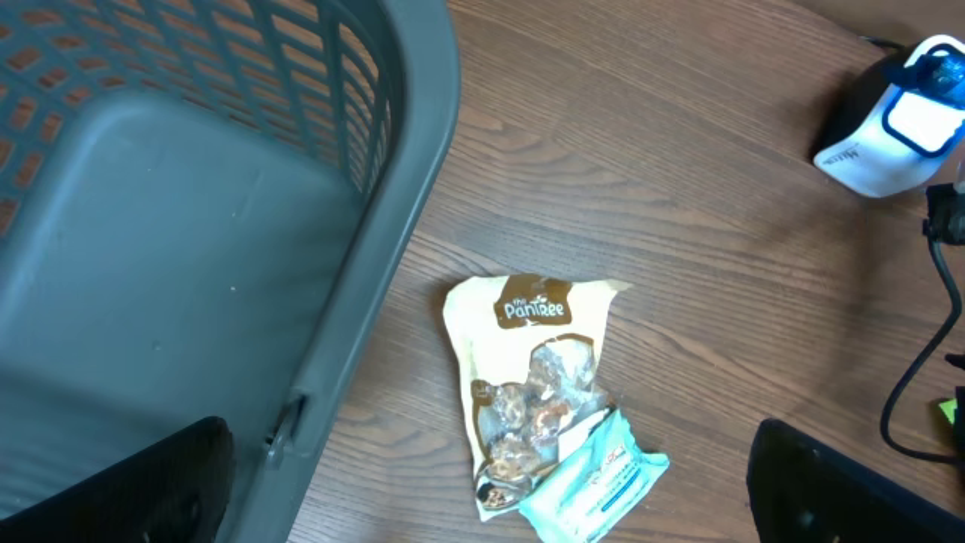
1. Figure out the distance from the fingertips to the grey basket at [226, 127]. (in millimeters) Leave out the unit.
387
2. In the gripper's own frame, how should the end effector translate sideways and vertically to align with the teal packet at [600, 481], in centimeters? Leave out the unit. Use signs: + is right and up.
(+9.8, -26.7)
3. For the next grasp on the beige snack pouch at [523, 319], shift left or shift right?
right
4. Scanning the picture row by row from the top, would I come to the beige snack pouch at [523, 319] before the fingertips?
yes
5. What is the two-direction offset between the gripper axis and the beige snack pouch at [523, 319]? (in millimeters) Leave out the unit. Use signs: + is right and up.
(+32, -138)
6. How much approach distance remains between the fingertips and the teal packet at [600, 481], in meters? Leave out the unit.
0.222
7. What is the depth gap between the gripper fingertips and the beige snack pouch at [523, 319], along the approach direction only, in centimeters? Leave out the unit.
27.4
